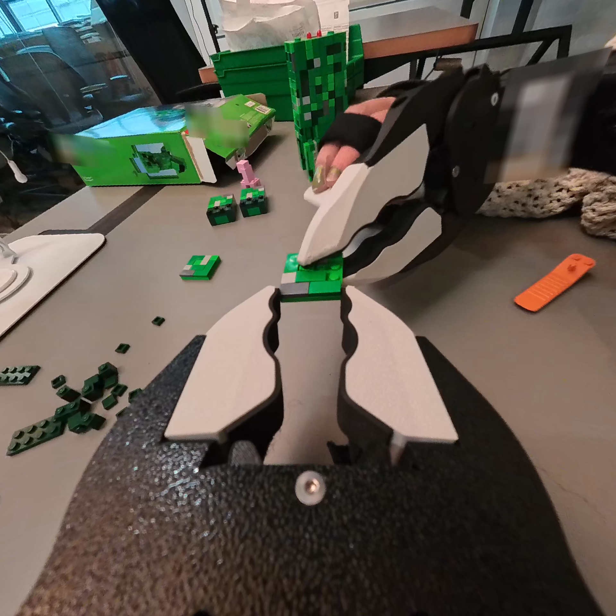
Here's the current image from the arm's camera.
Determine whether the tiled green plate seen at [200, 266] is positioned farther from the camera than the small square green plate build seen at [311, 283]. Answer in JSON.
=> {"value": true}
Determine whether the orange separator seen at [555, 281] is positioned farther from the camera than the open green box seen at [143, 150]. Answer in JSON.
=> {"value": false}
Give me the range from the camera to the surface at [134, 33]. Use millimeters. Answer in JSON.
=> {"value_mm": 1011}
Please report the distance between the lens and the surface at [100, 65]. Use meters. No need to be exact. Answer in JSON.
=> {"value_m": 2.90}
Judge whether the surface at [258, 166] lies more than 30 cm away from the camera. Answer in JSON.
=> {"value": true}
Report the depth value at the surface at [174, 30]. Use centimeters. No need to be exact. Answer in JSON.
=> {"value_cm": 119}
